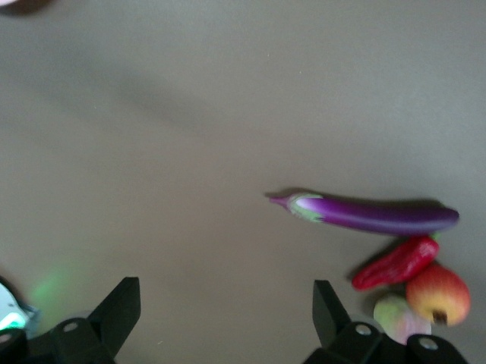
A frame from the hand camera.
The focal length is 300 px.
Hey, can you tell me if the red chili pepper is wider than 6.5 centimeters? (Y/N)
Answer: N
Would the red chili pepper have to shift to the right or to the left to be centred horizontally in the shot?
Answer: left
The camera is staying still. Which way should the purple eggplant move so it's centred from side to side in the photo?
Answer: left
